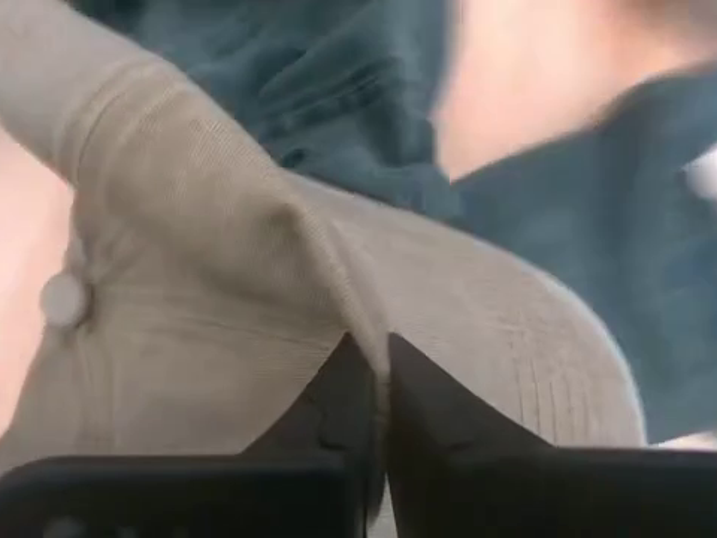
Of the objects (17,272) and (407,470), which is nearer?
(407,470)

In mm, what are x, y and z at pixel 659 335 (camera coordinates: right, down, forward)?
(149, 33, 248)

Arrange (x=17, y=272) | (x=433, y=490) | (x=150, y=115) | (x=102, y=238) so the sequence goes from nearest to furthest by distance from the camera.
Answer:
1. (x=433, y=490)
2. (x=150, y=115)
3. (x=102, y=238)
4. (x=17, y=272)

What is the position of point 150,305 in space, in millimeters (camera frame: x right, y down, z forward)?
(-70, 12, 159)

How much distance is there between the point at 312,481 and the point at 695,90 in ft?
1.073

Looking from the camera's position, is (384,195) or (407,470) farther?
(384,195)

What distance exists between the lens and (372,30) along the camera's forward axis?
0.728ft

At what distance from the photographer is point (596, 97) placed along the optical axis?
28.8 cm

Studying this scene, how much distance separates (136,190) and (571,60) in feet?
0.854

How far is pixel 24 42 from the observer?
0.134 meters

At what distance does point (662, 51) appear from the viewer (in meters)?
0.304

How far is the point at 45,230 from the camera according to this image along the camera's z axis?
0.680 feet

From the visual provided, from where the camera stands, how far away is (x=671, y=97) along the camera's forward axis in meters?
0.273

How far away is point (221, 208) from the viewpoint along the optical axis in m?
0.131

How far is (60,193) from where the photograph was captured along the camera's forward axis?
8.31 inches

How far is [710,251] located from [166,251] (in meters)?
0.276

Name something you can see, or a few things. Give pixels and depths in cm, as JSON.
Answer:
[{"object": "beige cap", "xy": [300, 284], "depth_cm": 13.4}, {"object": "top button", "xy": [64, 299], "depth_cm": 16.8}]

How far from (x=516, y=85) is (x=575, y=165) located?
5.7 centimetres
